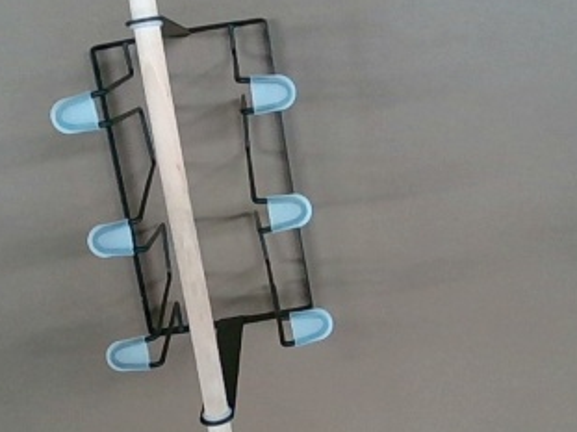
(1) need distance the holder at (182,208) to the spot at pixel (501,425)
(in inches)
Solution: 14.9
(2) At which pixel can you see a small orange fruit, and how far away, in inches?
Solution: Not visible.
